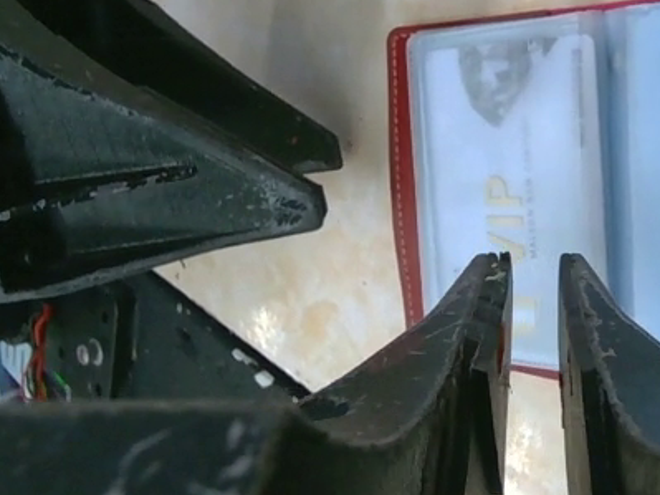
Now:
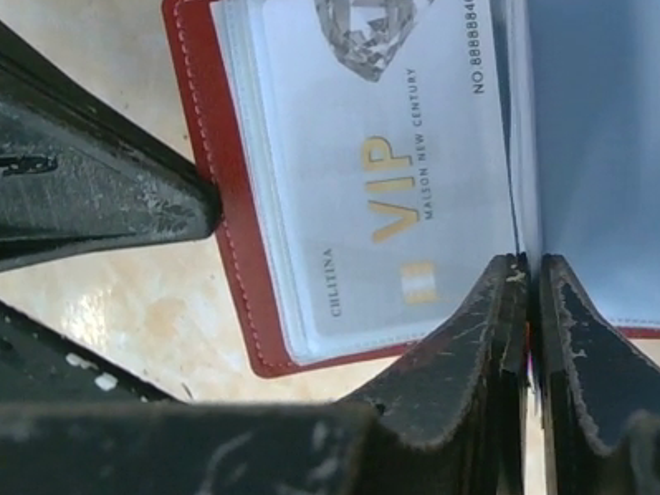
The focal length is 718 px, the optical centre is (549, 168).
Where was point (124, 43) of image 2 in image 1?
[304, 55]
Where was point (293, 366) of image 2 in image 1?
hidden
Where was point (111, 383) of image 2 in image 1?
[268, 380]
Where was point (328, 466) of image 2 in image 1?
on the gripper
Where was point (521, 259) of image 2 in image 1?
moved
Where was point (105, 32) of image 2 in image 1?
[289, 45]
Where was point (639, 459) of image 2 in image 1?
on the gripper
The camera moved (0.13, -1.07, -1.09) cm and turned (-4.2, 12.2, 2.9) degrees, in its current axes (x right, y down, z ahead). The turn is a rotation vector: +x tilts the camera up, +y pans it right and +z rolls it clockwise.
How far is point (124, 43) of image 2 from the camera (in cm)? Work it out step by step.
Match in image 1: (304, 55)
Lens distortion: small
With the camera's turn undone = (304, 55) rotated by (4.2, -12.2, -2.9) degrees = (104, 3)
Shift in y = 3 - 43 = -40 px
Pixels from centre = 3 - 168 = -165 px
Depth = (focal length * move down - pixels from centre * move ahead) / shift = (718 * (-1.07) - (-165) * (-1.09)) / (-40) = (-768.26 - 179.85) / (-40) = -948.11 / (-40) = 23.7 cm
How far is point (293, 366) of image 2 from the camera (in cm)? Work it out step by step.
Match in image 1: hidden, so can't triangulate
Depth by eye ~ 19.4 cm
